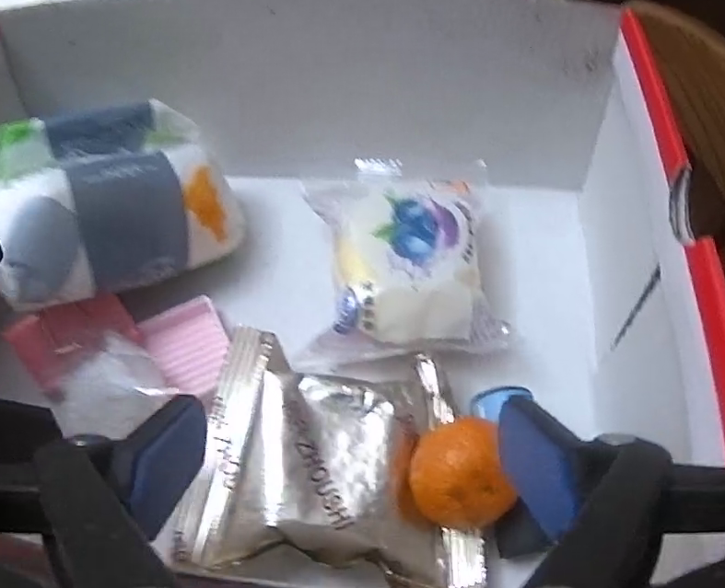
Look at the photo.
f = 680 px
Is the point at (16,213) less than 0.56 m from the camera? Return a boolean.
True

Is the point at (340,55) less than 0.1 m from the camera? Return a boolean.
False

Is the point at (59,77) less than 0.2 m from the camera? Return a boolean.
False

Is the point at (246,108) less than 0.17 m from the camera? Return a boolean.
False

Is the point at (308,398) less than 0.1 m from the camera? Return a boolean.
False

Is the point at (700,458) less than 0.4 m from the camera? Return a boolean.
True

